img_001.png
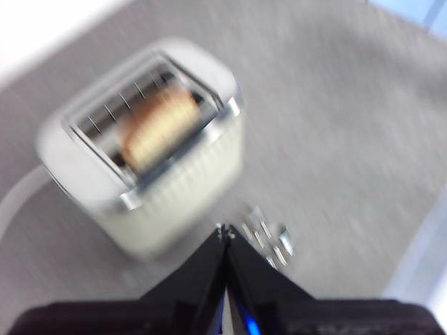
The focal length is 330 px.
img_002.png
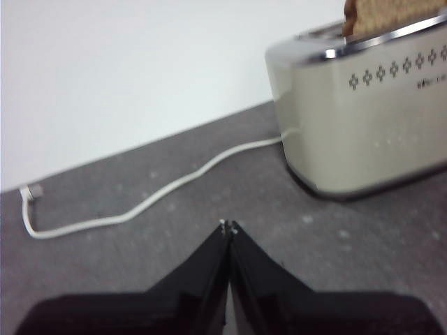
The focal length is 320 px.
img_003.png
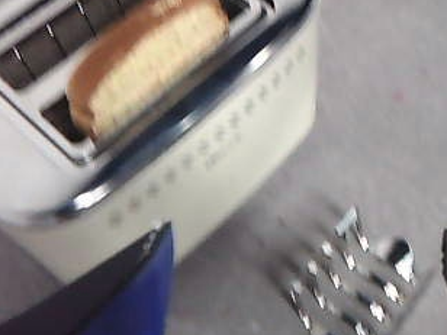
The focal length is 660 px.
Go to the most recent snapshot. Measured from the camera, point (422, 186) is 54.5 cm away.
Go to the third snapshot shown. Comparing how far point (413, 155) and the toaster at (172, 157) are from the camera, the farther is point (413, 155).
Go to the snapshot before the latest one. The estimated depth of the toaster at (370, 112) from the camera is 31.5 cm.
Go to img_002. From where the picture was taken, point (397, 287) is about 26.4 cm away.
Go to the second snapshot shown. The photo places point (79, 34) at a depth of 65.2 cm.
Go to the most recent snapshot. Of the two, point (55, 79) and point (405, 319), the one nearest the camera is point (55, 79).
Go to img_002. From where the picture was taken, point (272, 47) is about 39.5 cm away.
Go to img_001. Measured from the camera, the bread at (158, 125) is 36.5 cm away.
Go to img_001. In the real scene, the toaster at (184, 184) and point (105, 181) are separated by 9.7 cm, point to point.
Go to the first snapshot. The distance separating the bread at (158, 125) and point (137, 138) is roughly 2.9 cm.
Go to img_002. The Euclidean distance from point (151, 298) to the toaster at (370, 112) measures 31.1 cm.
